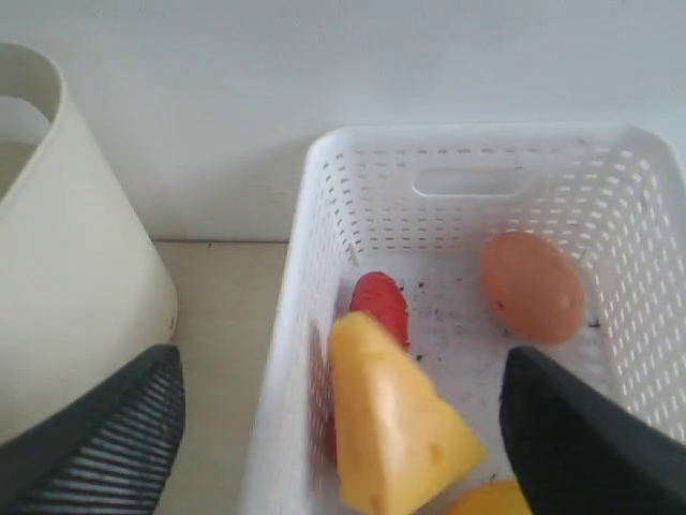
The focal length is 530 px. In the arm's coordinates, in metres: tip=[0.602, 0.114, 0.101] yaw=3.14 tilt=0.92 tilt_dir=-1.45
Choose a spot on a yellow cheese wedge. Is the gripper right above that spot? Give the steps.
Yellow cheese wedge: at (397, 418)
Going straight down, the gripper lands at: (371, 444)
Gap right in the picture ≈ 0.009 m
Gap up in the picture ≈ 0.008 m
Picture right, in the arm's axes = (cos(yaw), sin(yaw)) = (cos(3.14), sin(3.14)) = (-1.000, 0.002)
Picture up, in the arm's axes = (-sin(yaw), cos(yaw)) = (-0.002, -1.000)
Move = gap right * picture right + gap up * picture up = 0.009 * (-1.000, 0.002) + 0.008 * (-0.002, -1.000) = (-0.009, -0.008) m
Goal = tip + move = (0.602, 0.114) + (-0.009, -0.008) = (0.593, 0.106) m
Distance to move = sqrt((-0.009)^2 + (-0.008)^2) = 0.012 m
Lined up (within 0.02 m)? 0.012 < 0.02, so yes
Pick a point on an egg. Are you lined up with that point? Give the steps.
Egg: at (532, 287)
Going straight down, the gripper lands at: (371, 444)
Gap right in the picture ≈ 0.071 m
Gap up in the picture ≈ 0.072 m
Picture right, in the arm's axes = (cos(yaw), sin(yaw)) = (cos(3.14), sin(3.14)) = (-1.000, 0.002)
Picture up, in the arm's axes = (-sin(yaw), cos(yaw)) = (-0.002, -1.000)
Move = gap right * picture right + gap up * picture up = 0.071 * (-1.000, 0.002) + 0.072 * (-0.002, -1.000) = (-0.071, -0.072) m
Goal = tip + move = (0.602, 0.114) + (-0.071, -0.072) = (0.531, 0.042) m
Distance to move = sqrt((-0.071)^2 + (-0.072)^2) = 0.101 m
Lined up (within 0.02 m)? 0.101 >= 0.02, so no
